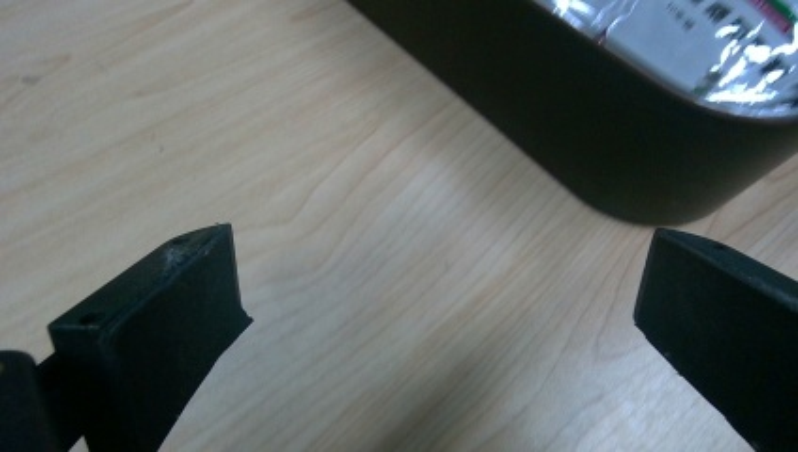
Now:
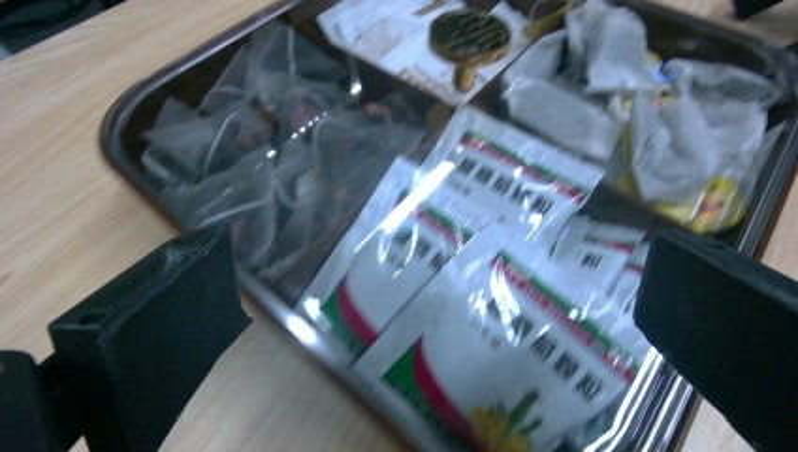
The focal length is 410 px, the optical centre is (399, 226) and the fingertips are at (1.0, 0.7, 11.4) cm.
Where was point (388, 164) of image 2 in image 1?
out of view
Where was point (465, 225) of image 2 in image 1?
out of view
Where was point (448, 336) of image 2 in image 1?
[640, 19]
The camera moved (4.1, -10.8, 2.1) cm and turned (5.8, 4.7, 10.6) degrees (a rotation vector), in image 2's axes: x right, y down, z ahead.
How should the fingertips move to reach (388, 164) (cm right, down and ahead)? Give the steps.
Same point in image 1: out of view, so can't triangulate
Depth by eye ≈ 17.5 cm
Right of the camera = (x − centre x) × depth ÷ focal length = (388 − 399) × 17.5 ÷ 410 = -0.5 cm
Down from the camera = (y − centre y) × depth ÷ focal length = (164 − 226) × 17.5 ÷ 410 = -2.6 cm
From the fingertips = (right, down, depth) − fingertips = (-0.5, -2.6, 17.5) − (1.0, 0.7, 11.4) = (-1.5, -3.3, 6.1) cm
Between the fingers? no
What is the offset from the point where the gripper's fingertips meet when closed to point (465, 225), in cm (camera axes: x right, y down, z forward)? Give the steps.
Same point in image 1: out of view, so can't triangulate
Depth by eye ≈ 15.3 cm
Right of the camera = (x − centre x) × depth ÷ focal length = (465 − 399) × 15.3 ÷ 410 = 2.5 cm
Down from the camera = (y − centre y) × depth ÷ focal length = (225 − 226) × 15.3 ÷ 410 = 0.0 cm
From the fingertips = (right, down, depth) − fingertips = (2.5, 0.0, 15.3) − (1.0, 0.7, 11.4) = (1.5, -0.7, 3.9) cm
Between the fingers? no
